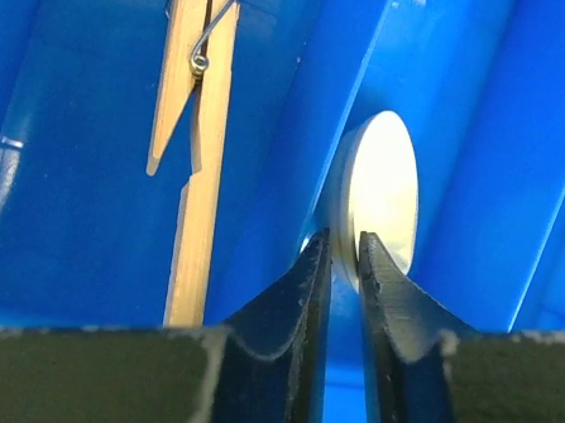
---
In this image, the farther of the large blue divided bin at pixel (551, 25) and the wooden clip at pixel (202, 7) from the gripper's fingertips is the large blue divided bin.
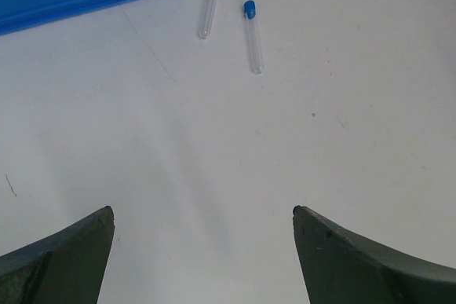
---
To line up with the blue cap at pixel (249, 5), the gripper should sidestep right.
